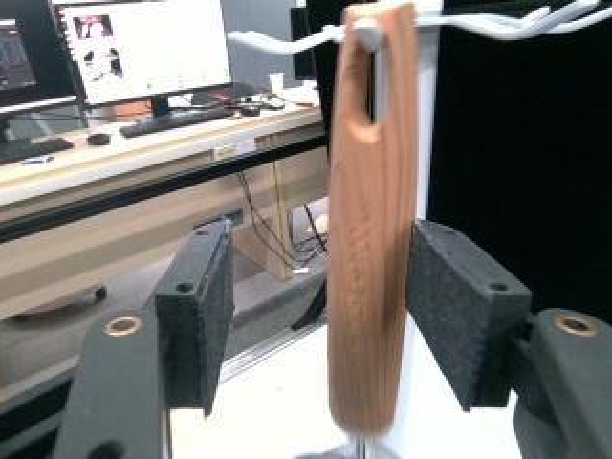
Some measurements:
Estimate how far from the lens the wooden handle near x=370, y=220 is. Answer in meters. 0.10
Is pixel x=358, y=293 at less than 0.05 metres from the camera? nope
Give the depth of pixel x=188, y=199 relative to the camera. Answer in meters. 1.43
